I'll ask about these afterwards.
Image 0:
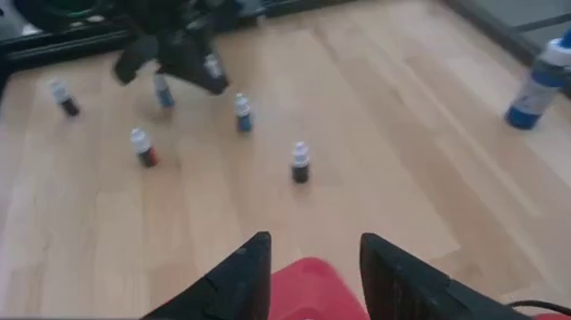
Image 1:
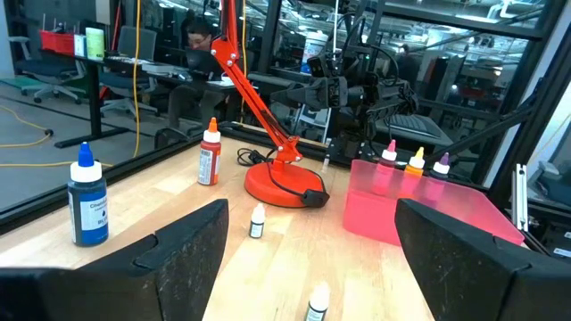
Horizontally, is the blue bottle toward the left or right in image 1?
left
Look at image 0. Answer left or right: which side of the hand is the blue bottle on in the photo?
right
